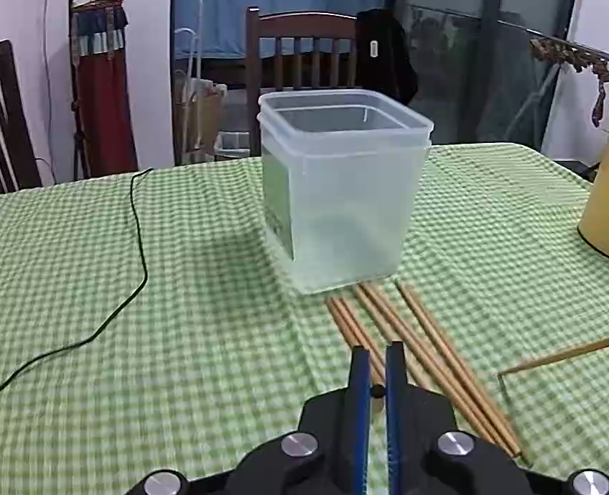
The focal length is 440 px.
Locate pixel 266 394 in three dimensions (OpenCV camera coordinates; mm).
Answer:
(-34, 121, 354)

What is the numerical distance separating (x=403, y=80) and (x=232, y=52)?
2.15 metres

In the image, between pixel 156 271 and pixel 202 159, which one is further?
pixel 202 159

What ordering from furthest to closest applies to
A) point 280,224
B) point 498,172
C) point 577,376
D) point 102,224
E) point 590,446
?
1. point 498,172
2. point 102,224
3. point 280,224
4. point 577,376
5. point 590,446

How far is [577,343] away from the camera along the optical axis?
1.294 feet

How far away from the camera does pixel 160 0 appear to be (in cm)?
158.1

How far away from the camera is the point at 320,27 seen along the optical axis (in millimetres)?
1120

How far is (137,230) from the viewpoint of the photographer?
552 millimetres

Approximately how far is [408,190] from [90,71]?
1476mm

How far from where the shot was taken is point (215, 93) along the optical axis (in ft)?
7.80

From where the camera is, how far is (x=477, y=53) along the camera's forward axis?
89.69 inches

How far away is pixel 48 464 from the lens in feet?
0.91

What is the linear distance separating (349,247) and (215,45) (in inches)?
115.19

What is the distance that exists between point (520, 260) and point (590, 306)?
0.371ft

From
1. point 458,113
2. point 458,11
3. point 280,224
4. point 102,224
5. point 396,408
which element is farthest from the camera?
point 458,113

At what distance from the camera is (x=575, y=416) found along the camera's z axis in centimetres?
31.5

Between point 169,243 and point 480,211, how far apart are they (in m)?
0.44

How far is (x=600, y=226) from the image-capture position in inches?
21.23

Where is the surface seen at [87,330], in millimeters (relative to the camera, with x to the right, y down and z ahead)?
(-219, 81, 400)

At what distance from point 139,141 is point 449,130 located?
182.3 cm

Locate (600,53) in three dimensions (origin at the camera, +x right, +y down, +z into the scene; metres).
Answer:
(1.478, -1.022, 1.738)

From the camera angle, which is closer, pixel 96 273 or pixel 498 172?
pixel 96 273

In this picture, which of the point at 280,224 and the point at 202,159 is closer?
the point at 280,224
